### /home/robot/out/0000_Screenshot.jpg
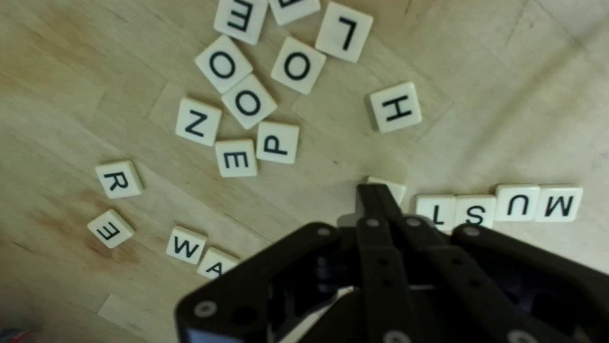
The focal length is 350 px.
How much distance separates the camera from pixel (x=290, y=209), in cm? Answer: Estimated at 18.4cm.
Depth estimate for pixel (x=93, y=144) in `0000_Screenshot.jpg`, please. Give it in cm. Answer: I'd estimate 17.7cm.
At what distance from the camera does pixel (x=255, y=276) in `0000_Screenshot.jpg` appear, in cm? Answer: Looks like 9.7cm.
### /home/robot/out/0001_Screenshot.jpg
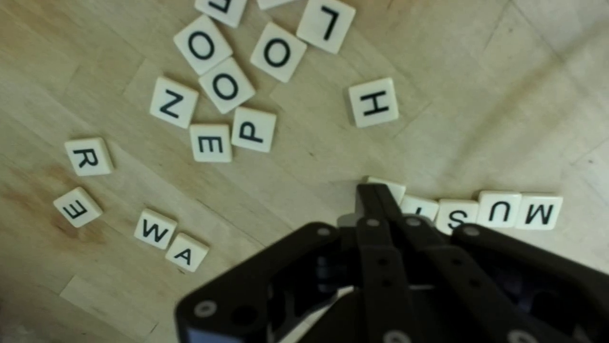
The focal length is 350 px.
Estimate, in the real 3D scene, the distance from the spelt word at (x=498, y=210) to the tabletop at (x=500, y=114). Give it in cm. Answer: Just about 4.7cm.
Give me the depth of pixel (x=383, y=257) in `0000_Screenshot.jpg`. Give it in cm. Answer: Estimated at 9.9cm.
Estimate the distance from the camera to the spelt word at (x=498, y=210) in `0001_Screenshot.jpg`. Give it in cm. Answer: About 17.0cm.
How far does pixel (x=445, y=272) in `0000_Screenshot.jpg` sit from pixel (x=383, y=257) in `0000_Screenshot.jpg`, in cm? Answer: That's roughly 1.7cm.
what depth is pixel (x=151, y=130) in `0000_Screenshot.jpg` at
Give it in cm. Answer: I'd estimate 17.1cm.
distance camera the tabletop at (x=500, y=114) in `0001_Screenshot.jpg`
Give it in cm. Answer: I'd estimate 15.5cm.
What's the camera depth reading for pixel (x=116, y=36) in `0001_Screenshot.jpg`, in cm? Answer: It's roughly 15.4cm from the lens.
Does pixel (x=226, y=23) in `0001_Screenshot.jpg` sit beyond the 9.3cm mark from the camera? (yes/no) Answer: Yes.
